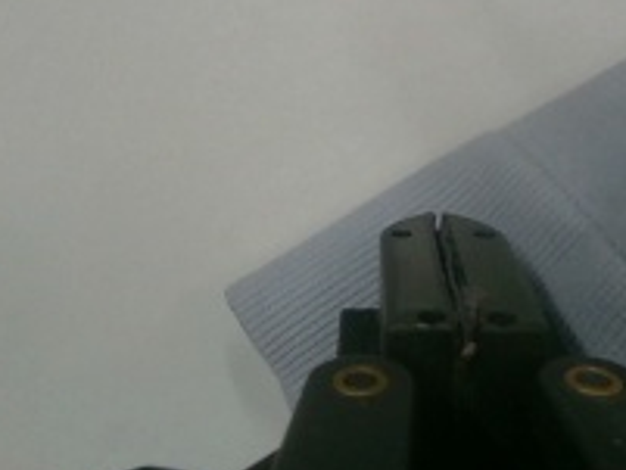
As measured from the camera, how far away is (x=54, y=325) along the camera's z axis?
0.144m

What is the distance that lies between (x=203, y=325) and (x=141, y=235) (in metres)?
0.026

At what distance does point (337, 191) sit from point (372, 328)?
53 millimetres

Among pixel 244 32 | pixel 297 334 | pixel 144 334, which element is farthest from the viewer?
pixel 244 32

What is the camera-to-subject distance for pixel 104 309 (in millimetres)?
143

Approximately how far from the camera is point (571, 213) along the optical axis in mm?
107

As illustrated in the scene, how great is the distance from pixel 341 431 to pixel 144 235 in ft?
0.307

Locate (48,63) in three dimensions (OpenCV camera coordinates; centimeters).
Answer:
(-6.6, -4.3, 17.6)

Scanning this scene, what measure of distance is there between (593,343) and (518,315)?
20mm

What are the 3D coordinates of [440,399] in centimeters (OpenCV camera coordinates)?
(1.5, 2.0, 8.0)

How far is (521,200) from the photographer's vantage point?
113mm

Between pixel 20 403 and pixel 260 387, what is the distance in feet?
0.170

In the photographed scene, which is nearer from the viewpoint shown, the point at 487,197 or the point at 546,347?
the point at 546,347

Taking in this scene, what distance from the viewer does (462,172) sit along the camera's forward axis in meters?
0.122

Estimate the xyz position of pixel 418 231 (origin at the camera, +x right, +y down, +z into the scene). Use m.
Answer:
(0.016, 0.000, 0.104)

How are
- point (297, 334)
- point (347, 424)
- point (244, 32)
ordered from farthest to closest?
point (244, 32)
point (297, 334)
point (347, 424)

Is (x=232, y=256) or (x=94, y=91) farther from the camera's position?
(x=94, y=91)

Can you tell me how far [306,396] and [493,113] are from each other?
90 millimetres

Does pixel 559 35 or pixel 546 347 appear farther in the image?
pixel 559 35

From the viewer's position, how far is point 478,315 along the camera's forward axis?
8.0 cm

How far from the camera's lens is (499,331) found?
77 millimetres

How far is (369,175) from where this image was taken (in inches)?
5.60

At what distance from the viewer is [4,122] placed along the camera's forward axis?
0.171m
